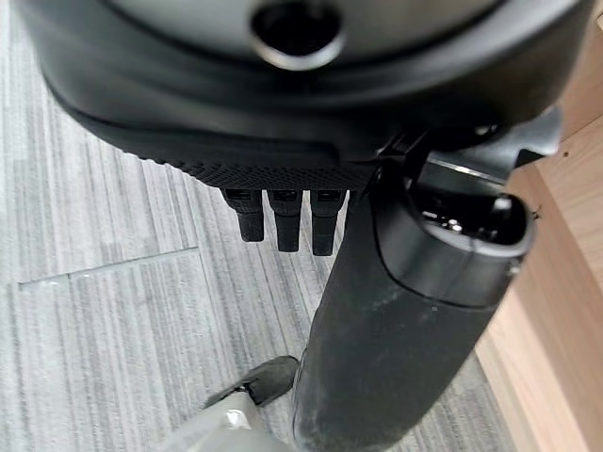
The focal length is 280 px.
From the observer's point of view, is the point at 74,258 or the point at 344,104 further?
the point at 74,258

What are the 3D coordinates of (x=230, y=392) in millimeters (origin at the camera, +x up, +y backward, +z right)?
(-278, -515, -152)

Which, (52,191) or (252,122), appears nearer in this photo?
(252,122)

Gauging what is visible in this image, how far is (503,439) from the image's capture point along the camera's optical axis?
614mm

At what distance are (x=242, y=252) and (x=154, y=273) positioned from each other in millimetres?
177

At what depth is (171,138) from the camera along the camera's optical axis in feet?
0.210

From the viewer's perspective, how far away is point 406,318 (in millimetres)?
63

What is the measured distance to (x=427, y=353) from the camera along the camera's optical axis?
0.226 ft

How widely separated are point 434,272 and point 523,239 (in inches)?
0.86

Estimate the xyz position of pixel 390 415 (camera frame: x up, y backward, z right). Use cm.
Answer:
(-5.3, -8.5, 2.2)

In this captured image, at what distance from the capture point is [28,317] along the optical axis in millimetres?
510

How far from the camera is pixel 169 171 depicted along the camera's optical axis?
2.128ft

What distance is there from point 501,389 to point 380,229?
723 mm

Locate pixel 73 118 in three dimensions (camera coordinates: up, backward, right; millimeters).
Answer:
(26, -61, -52)

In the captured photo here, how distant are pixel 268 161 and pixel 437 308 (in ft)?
0.170

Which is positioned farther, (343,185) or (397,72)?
(343,185)

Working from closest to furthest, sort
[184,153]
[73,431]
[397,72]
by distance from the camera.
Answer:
1. [397,72]
2. [184,153]
3. [73,431]

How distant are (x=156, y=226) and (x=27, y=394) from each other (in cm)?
35.6

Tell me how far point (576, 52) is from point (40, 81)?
3.239 feet

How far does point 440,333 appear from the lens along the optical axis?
65 mm

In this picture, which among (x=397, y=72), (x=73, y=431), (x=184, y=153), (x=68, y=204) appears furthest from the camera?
(x=68, y=204)

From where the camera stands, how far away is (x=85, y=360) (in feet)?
1.673

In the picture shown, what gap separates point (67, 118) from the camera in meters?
0.649
